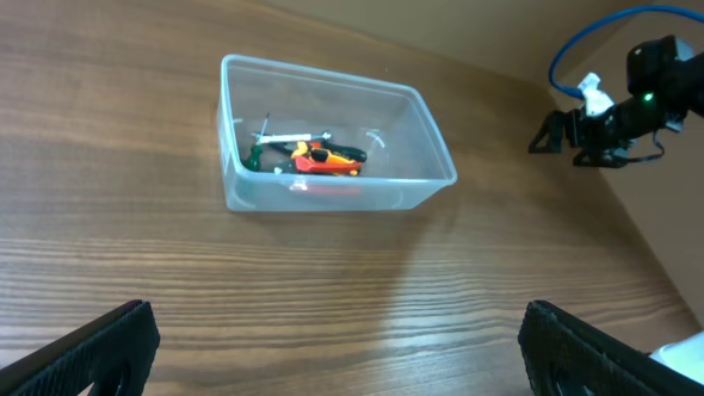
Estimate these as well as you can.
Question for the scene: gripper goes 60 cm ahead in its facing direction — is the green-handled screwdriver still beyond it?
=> No.
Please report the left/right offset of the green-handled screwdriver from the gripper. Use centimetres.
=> The sideways correction needed to align the end effector with the green-handled screwdriver is 11.7 cm to the left.
